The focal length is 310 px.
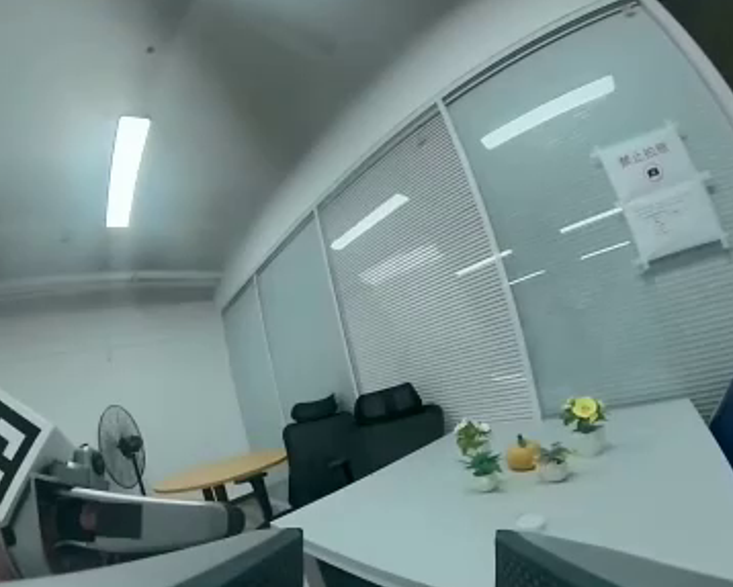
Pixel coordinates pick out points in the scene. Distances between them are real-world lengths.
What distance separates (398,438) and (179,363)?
9.927ft

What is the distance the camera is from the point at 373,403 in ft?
4.95

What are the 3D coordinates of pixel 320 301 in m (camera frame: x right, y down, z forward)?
(-0.331, 0.054, 2.249)

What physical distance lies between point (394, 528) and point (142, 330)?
3.78 metres

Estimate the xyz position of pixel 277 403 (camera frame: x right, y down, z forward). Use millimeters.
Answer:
(-845, 992, 2691)

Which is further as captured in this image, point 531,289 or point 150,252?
point 150,252

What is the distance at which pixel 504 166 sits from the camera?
1.34 meters

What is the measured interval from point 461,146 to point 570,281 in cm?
84.6

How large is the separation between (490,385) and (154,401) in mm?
3429

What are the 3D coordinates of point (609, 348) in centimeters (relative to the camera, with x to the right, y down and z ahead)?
(91.7, 16.0, 96.7)

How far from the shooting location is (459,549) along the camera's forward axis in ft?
1.23

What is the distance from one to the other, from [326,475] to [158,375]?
2714mm

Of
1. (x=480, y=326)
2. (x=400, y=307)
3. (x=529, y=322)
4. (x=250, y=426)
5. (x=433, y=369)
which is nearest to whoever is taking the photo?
(x=529, y=322)

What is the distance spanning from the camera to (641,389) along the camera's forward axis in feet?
2.80

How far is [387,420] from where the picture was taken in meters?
1.46

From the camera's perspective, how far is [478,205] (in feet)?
4.66

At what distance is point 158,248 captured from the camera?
3.21 metres

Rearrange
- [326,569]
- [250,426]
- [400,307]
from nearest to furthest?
1. [326,569]
2. [400,307]
3. [250,426]

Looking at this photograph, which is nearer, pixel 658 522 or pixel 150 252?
pixel 658 522

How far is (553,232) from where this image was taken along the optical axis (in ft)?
3.83

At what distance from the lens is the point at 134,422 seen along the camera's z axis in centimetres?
262.7

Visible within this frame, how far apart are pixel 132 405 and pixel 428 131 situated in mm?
3665

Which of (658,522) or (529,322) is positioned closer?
(658,522)
